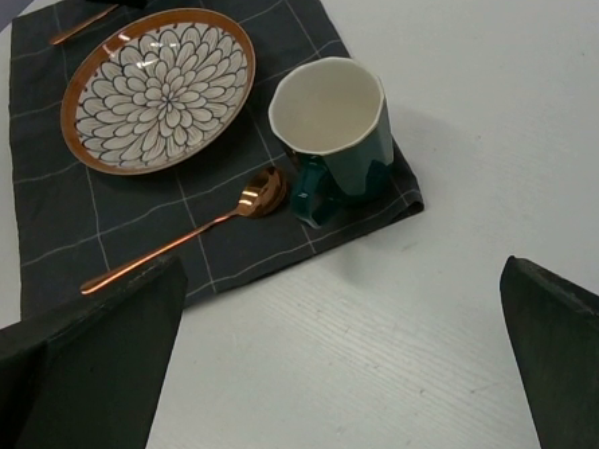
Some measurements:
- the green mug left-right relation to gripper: Left.
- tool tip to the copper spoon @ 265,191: 31 centimeters.
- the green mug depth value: 38 centimeters.
